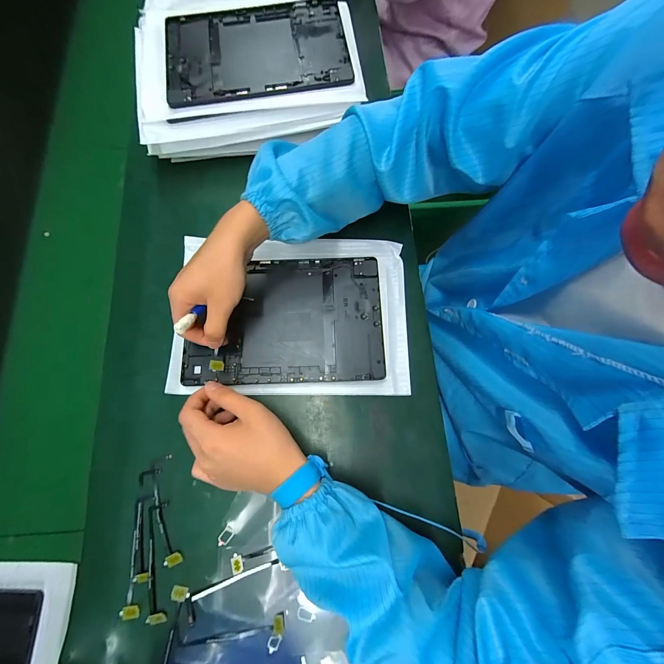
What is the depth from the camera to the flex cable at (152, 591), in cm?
29.8
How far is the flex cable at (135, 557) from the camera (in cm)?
30.0
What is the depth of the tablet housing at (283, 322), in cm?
36.3
